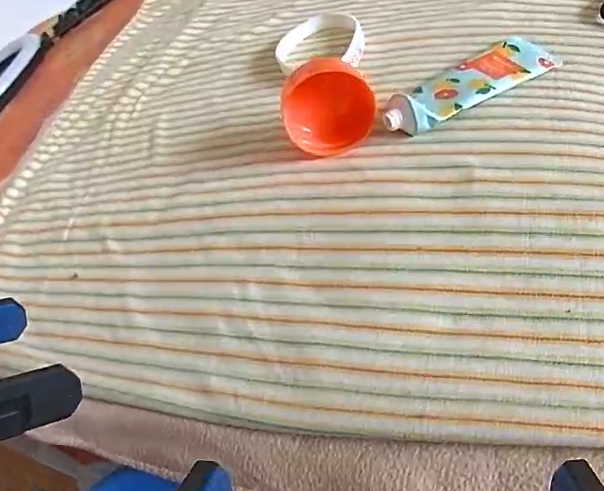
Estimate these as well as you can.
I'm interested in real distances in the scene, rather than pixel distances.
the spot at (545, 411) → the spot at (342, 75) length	0.171 m
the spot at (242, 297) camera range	0.239 m
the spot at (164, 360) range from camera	0.235 m
